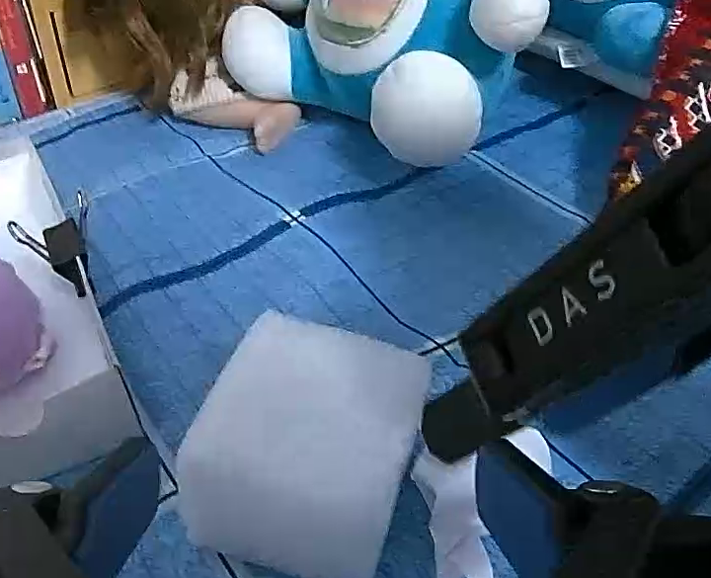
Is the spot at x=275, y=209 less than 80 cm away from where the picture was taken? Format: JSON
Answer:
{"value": true}
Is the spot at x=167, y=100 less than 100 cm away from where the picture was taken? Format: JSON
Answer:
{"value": true}
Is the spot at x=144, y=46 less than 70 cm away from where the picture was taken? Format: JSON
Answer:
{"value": true}
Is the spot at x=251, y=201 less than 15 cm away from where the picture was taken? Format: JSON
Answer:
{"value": false}
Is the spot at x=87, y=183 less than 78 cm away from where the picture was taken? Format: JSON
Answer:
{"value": true}
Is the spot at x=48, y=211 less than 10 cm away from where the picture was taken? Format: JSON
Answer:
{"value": false}
